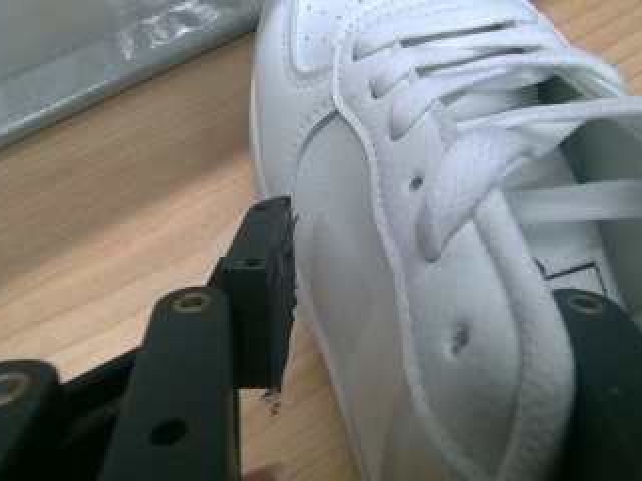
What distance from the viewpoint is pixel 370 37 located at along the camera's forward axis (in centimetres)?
9.7

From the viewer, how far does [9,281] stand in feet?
0.530

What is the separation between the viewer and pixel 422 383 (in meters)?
0.063

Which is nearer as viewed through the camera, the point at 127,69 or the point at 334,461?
the point at 334,461

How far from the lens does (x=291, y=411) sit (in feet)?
0.484

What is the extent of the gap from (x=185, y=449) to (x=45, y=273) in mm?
143

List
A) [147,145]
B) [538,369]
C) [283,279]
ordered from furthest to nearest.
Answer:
[147,145]
[283,279]
[538,369]

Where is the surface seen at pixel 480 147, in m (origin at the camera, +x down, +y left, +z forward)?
(-0.015, -0.026, 0.071)

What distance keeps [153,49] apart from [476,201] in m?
0.173

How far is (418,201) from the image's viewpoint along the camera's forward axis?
0.242 feet

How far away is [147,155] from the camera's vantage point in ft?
0.584

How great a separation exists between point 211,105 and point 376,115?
11.7cm

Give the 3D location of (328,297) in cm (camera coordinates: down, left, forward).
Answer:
(1.3, -0.2, 10.0)

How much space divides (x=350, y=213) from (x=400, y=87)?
2.8 cm

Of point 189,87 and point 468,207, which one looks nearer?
point 468,207

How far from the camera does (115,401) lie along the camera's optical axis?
68mm

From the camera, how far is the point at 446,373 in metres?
0.061

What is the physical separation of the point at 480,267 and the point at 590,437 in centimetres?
2.5

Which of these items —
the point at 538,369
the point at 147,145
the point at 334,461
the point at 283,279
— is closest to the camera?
the point at 538,369

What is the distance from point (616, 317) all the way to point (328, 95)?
0.073m

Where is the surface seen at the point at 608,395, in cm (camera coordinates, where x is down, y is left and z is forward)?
(1.9, -3.5, 5.2)

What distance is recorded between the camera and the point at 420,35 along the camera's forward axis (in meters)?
0.095

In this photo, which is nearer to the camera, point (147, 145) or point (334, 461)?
point (334, 461)
